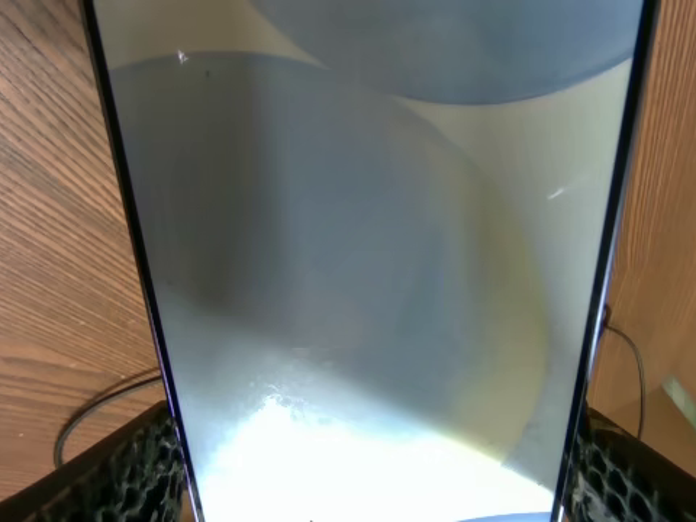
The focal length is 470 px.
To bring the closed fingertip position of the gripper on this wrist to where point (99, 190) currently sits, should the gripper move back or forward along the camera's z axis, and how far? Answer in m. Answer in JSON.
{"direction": "forward", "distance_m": 0.116}

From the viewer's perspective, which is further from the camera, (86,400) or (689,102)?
(86,400)

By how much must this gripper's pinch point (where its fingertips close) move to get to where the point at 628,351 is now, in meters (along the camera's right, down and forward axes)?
(0.398, 0.097, 0.553)

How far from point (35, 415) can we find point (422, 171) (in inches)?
13.64

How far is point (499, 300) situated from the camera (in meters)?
0.075

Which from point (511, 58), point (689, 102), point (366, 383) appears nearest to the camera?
point (511, 58)

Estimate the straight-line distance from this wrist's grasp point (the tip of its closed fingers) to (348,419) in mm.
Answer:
12

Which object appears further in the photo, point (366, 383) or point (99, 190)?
point (99, 190)

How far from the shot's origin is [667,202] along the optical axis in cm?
37.3

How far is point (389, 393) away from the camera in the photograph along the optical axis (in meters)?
0.083

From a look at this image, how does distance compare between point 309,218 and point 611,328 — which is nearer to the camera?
point 309,218

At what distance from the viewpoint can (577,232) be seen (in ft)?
0.230

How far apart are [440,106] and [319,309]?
0.120ft

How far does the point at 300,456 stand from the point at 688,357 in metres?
0.915

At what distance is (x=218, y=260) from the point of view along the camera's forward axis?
0.249 ft

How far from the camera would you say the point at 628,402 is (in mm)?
903

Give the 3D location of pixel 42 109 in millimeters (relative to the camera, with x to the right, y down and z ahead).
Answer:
(-111, -55, 180)

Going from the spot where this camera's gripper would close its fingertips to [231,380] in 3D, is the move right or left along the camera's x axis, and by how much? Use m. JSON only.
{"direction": "left", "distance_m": 0.027}

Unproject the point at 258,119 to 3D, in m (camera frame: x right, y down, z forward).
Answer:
(-0.012, -0.020, 0.067)

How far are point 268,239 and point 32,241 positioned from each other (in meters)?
0.194

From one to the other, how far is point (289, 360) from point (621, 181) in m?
0.060

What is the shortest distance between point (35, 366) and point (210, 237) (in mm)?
268

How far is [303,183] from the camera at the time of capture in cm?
7.0

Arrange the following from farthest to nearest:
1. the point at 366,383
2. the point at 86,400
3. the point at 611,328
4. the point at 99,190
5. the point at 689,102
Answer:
the point at 611,328, the point at 86,400, the point at 689,102, the point at 99,190, the point at 366,383

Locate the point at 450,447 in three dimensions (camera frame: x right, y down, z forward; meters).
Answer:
(0.019, 0.035, 0.086)

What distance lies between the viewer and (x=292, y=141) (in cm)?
6.8

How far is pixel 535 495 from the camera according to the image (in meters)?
0.089
